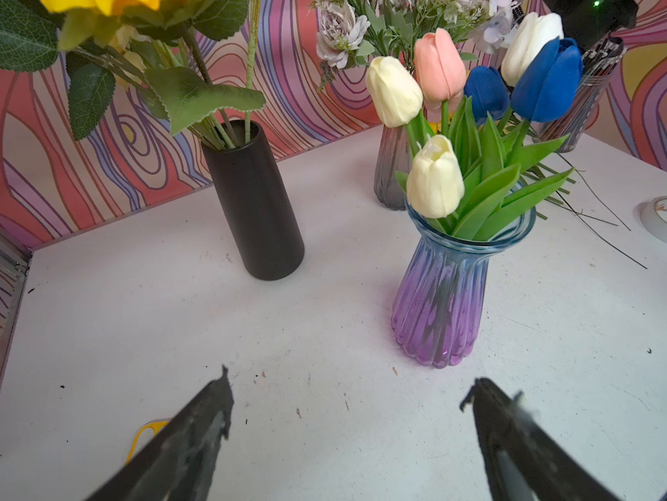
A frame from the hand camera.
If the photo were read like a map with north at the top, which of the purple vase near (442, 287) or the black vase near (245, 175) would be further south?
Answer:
the purple vase
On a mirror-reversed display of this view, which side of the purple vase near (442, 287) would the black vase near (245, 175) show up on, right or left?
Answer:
right
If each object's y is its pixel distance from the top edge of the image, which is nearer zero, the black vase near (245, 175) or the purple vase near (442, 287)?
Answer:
the black vase
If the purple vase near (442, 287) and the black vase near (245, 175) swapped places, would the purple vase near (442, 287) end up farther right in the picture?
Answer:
no
